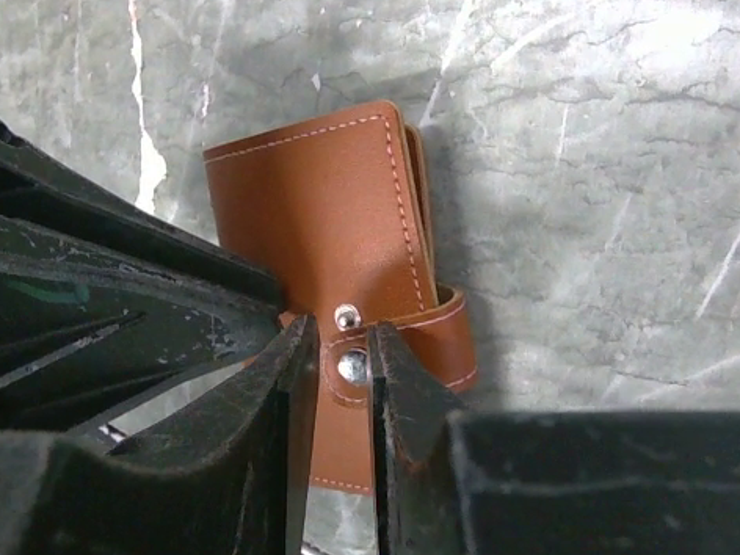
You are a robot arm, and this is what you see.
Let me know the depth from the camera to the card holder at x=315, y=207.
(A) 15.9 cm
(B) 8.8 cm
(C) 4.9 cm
A
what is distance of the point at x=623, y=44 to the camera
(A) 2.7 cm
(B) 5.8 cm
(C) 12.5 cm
C
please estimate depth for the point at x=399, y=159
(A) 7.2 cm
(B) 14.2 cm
B
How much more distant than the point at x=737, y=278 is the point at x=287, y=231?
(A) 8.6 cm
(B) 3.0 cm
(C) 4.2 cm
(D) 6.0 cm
C
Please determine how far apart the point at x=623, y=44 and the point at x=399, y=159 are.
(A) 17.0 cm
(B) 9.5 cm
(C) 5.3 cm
C
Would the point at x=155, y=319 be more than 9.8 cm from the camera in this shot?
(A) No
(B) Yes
B
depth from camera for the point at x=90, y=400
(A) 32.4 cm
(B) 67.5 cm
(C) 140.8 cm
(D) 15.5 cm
D
